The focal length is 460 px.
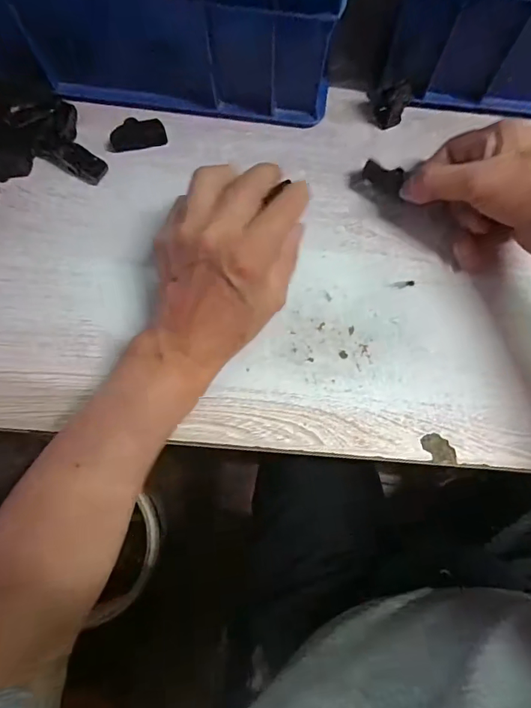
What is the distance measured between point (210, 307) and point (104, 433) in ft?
0.345

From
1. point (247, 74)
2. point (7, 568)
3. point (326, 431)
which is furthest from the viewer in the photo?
point (247, 74)

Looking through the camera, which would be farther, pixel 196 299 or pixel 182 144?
pixel 182 144

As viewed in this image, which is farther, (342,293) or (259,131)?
(259,131)

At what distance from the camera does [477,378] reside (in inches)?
14.03

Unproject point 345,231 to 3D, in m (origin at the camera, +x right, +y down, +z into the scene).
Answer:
(0.067, -0.103, 0.387)

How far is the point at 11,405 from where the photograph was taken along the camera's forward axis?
1.153 ft

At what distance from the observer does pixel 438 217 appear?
0.386 metres

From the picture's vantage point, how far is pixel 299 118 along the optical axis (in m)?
0.405

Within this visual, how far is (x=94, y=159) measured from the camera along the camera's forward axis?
39.4 centimetres

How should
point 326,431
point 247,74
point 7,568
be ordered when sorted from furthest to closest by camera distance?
point 247,74 → point 326,431 → point 7,568

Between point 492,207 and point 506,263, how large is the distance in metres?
0.065

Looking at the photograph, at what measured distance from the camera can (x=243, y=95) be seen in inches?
15.50

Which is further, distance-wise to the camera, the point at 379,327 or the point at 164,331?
the point at 379,327

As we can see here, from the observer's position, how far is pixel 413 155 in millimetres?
392

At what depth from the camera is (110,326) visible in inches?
14.47

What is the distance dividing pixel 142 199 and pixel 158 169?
31mm

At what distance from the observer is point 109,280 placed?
0.376m

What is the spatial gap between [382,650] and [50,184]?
1.473 ft

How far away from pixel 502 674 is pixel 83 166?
1.542 ft

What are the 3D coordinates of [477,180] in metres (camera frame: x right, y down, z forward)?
(0.146, -0.120, 0.319)

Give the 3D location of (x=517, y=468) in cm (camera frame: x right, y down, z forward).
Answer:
(18.3, 8.3, 33.6)

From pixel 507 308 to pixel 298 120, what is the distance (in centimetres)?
23.7
